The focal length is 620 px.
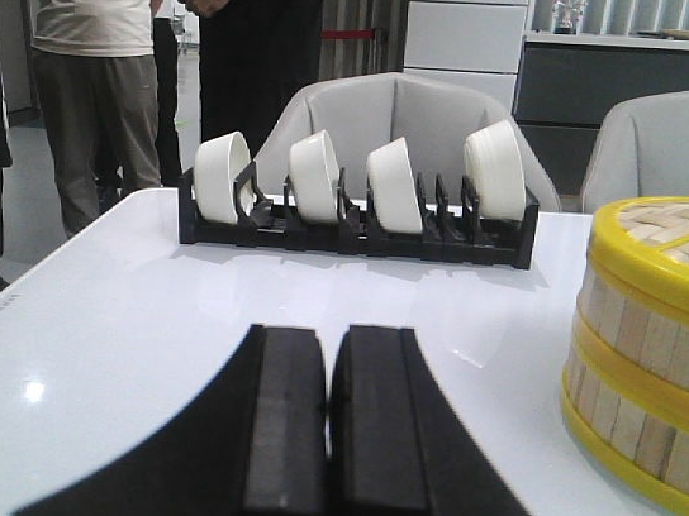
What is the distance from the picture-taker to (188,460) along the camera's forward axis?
0.077 meters

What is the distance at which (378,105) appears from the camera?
1.038m

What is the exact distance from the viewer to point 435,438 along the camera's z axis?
87mm

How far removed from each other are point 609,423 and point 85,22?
200.9 cm

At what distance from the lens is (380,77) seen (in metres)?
1.057

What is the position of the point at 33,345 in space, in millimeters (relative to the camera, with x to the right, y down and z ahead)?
(-248, 70, 498)

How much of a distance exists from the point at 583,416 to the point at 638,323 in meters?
0.087

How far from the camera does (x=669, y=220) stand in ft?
1.300

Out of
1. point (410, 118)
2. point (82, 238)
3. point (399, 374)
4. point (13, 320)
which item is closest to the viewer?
point (399, 374)

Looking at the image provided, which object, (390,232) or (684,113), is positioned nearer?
(390,232)

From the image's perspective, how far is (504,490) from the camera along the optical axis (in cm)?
7.9

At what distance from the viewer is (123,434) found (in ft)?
1.333

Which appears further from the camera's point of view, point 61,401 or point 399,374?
point 61,401

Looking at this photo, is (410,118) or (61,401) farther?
(410,118)

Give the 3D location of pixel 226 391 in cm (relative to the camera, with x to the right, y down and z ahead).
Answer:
(-1.8, 2.0, 9.4)

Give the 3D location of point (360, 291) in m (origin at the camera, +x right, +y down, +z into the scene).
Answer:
(0.016, 0.034, 0.627)

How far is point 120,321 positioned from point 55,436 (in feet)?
0.508

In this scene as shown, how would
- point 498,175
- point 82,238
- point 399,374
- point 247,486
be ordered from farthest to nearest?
point 82,238, point 498,175, point 399,374, point 247,486

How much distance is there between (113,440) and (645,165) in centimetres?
92.9

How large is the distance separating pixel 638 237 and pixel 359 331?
0.323 metres

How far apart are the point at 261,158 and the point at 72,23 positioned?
1353 mm

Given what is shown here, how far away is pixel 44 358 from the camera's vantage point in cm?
48.3

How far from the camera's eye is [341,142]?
102.4cm
